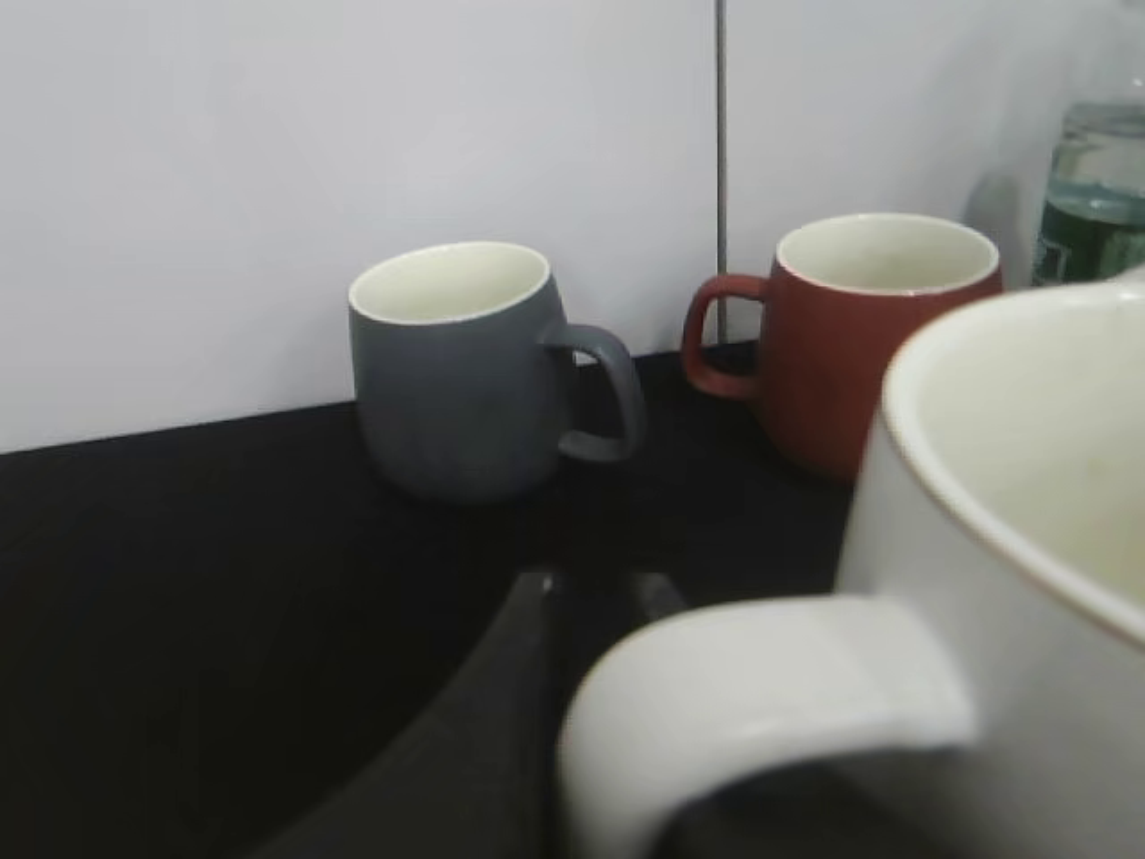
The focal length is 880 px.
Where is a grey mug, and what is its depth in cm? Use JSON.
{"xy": [462, 339], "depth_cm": 30.7}
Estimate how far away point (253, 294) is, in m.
0.40
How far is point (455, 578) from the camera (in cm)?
30.6
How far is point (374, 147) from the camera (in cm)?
37.4
